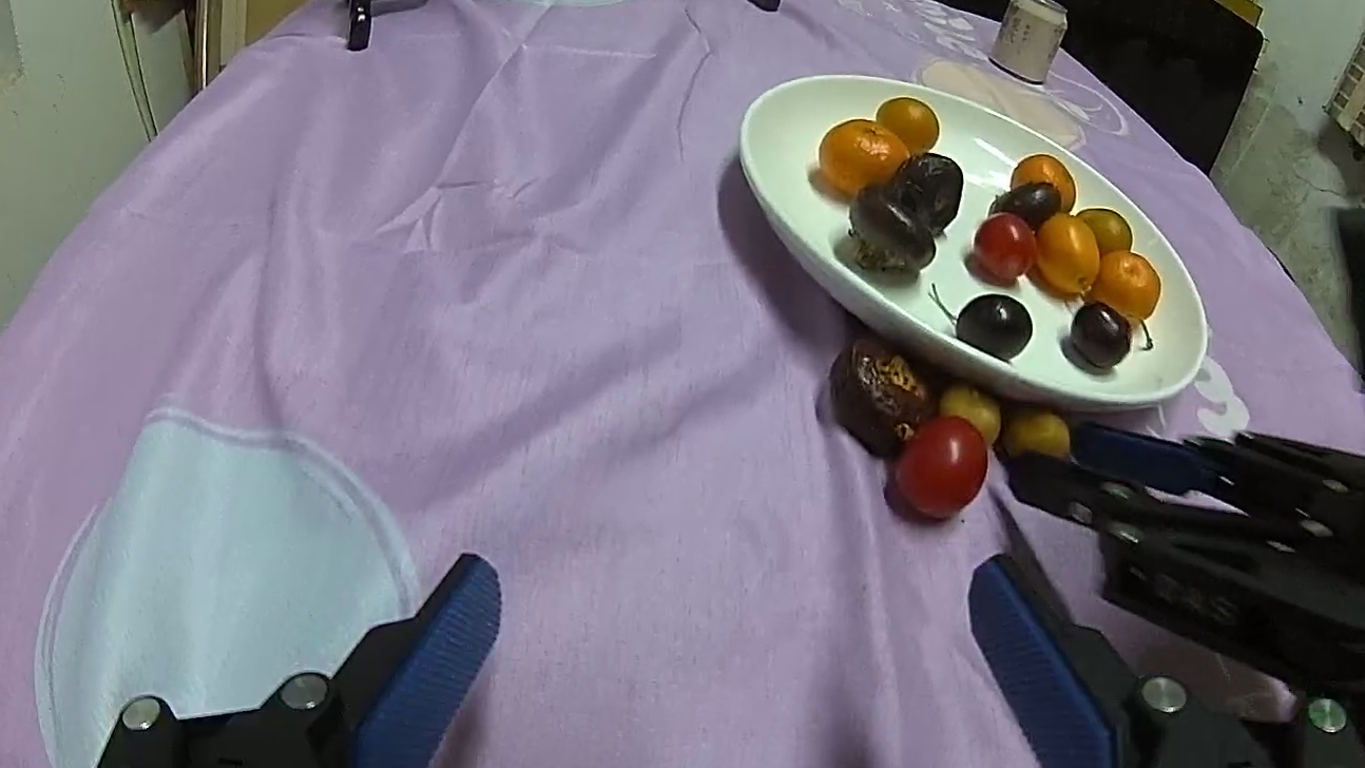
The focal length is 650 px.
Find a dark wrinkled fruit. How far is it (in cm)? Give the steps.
Location: (875, 392)
Edge pixels: (838, 356), (918, 429)
Size in pixels = √((918 − 838)² + (429 − 356)²) = 108 px
True size ≈ 3.6 cm
Depth = focal length × true size / size in pixels = 650 × 3.6 / 108 = 21.7 cm
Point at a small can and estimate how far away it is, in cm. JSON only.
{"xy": [1029, 33], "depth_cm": 53.7}
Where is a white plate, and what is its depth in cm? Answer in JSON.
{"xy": [806, 176], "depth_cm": 31.1}
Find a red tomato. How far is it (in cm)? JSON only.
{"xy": [937, 467], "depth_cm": 19.2}
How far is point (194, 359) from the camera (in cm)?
17.8
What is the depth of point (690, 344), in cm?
23.2
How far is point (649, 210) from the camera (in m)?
0.280
